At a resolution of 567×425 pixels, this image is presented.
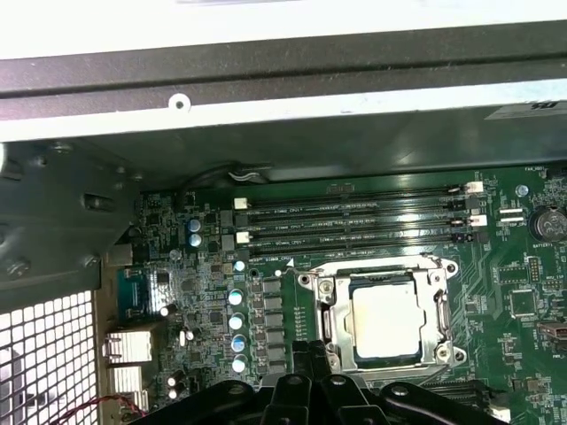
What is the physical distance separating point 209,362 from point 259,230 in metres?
0.089

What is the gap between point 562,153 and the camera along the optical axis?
0.211 meters

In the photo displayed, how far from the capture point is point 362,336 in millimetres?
214

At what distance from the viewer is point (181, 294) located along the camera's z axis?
0.733 ft

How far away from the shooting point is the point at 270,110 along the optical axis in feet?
0.260

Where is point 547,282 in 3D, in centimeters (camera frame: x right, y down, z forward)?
(17.1, 4.2, 22.5)

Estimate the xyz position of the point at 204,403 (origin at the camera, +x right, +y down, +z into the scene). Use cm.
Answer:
(-2.2, 5.2, 9.7)

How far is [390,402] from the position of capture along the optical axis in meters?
0.103

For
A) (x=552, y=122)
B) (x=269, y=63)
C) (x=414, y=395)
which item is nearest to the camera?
(x=269, y=63)

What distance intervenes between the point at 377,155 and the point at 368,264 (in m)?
0.076

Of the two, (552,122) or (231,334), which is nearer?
(552,122)

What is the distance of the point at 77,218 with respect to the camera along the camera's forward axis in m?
0.135

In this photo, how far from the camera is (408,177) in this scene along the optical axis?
223 mm

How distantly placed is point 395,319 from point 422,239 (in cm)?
5.3

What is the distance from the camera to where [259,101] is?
0.079 meters

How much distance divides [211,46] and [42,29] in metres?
0.039

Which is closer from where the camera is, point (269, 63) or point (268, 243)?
point (269, 63)

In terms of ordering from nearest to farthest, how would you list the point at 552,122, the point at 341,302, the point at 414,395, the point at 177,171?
the point at 414,395, the point at 552,122, the point at 177,171, the point at 341,302

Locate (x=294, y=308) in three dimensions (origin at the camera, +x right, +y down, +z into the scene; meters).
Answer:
(0.008, 0.058, 0.223)

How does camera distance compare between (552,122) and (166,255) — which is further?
(166,255)

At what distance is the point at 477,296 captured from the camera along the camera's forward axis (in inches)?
8.81

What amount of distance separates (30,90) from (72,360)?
13.8 centimetres

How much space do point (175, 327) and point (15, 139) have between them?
168 mm
